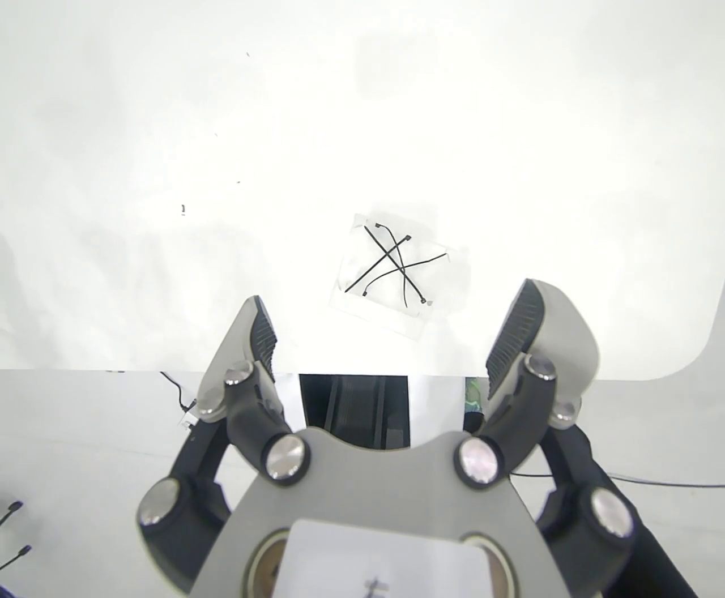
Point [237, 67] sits 9.1 inches from the camera.
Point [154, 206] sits 11.2 inches from the camera.
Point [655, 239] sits 8.6 inches from the camera.
